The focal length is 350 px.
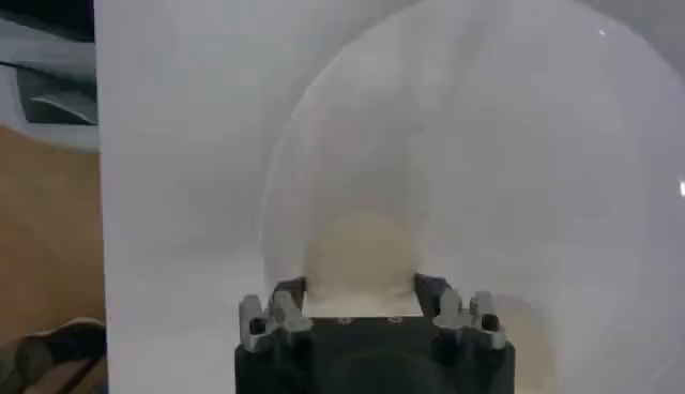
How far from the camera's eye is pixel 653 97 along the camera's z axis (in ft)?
0.755

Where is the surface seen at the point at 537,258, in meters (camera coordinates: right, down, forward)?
(0.142, 0.041, 0.255)

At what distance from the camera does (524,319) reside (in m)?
0.259

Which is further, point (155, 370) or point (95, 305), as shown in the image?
point (95, 305)

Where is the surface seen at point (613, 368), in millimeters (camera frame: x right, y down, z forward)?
(206, 127, 264)

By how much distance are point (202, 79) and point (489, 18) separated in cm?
19.5

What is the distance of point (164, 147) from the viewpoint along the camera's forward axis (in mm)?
245

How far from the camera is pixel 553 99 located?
0.238 m

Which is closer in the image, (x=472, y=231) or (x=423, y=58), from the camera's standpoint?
(x=423, y=58)

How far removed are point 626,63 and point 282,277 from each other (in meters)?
0.270

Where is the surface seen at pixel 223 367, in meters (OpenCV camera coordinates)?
(-0.092, 0.125, 0.262)

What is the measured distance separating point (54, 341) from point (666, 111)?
4.370 ft

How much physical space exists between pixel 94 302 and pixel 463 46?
1.206 meters

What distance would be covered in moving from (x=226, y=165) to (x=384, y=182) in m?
0.113

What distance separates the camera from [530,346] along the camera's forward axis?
0.262m

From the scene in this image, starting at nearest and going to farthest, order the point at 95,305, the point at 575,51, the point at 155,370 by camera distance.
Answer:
1. the point at 575,51
2. the point at 155,370
3. the point at 95,305

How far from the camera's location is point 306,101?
0.738ft

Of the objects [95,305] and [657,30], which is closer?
[657,30]

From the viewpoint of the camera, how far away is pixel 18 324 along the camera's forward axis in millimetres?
1021

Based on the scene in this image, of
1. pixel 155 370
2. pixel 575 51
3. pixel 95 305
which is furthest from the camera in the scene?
pixel 95 305

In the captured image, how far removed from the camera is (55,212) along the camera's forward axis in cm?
99.1

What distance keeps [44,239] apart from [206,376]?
1.063 metres

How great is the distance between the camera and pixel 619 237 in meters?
0.253
